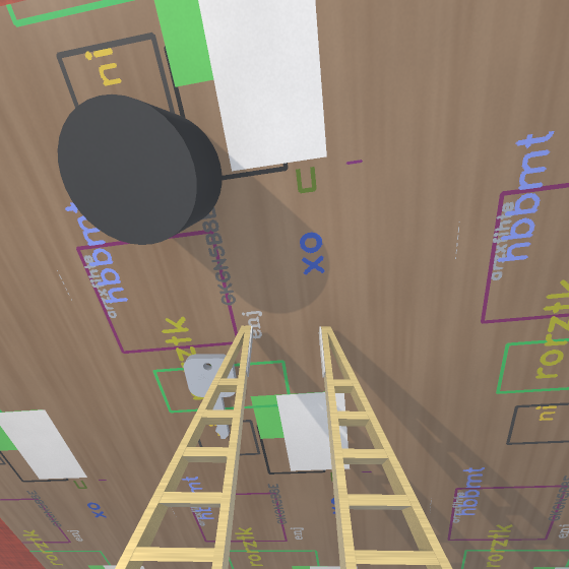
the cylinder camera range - 7.3 cm.
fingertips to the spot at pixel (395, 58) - 9.5 cm.
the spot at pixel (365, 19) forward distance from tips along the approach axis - 3.9 cm.
